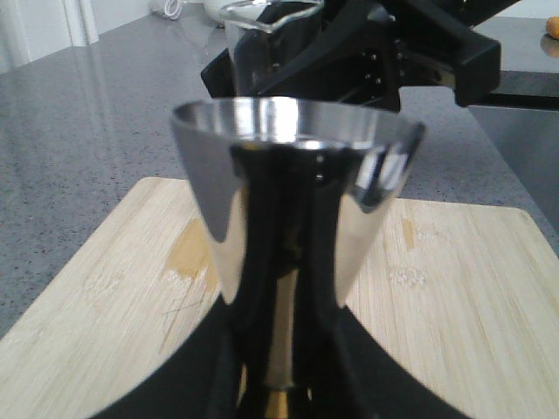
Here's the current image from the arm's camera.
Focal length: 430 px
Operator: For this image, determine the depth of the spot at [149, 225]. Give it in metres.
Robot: I'd say 0.270 metres.
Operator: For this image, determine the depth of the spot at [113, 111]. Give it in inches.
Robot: That's 19.4 inches.
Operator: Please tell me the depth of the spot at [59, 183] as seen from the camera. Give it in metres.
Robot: Estimated at 0.349 metres.
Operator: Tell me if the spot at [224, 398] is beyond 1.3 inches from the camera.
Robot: yes
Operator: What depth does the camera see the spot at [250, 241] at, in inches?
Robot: The depth is 2.6 inches.
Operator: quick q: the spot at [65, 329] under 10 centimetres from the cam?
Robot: no
